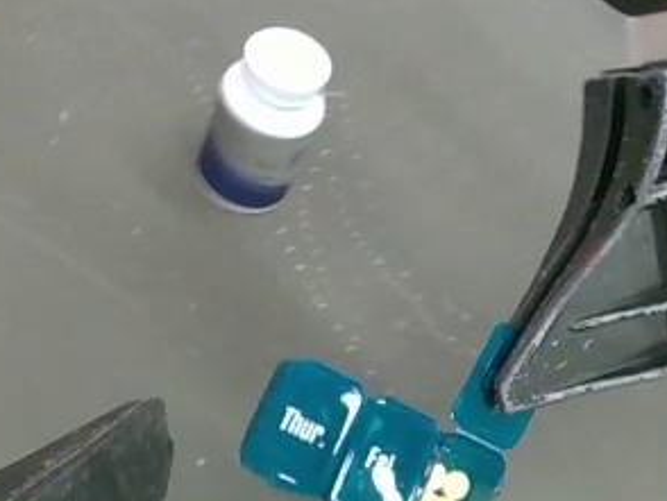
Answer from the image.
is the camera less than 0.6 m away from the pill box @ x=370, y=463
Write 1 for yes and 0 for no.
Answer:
1
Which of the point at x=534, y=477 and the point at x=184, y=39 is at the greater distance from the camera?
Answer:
point at x=184, y=39
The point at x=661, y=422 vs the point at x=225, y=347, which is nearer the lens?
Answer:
point at x=225, y=347
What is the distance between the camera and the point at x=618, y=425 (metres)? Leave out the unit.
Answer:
0.47
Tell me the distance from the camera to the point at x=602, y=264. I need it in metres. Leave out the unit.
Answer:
0.29
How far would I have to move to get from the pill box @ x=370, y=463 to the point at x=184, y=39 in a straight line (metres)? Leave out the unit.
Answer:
0.34
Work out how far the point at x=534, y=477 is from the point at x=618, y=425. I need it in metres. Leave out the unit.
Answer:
0.07
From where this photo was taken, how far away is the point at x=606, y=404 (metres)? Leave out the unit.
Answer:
0.48
